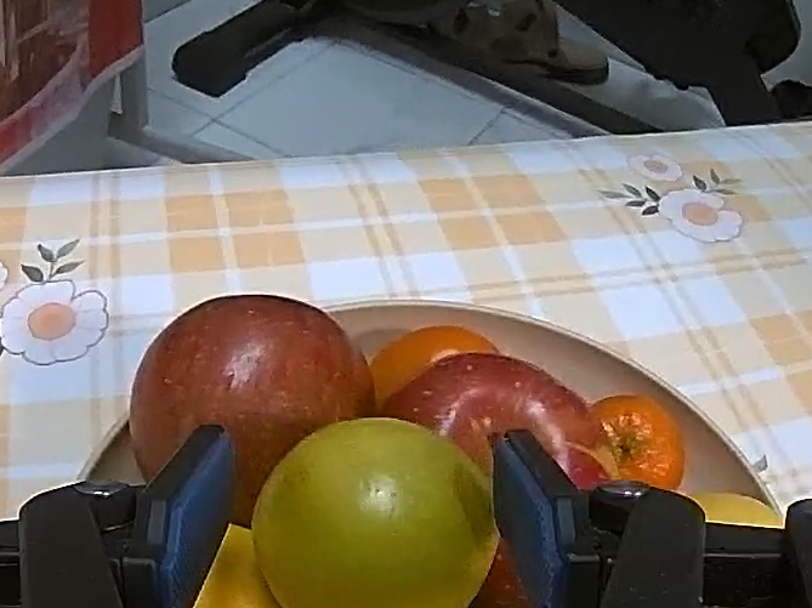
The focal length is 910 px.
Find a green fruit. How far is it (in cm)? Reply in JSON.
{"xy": [374, 515], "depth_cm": 15.3}
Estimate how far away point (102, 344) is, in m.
0.29
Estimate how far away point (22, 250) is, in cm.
32.0
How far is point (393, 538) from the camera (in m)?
0.15
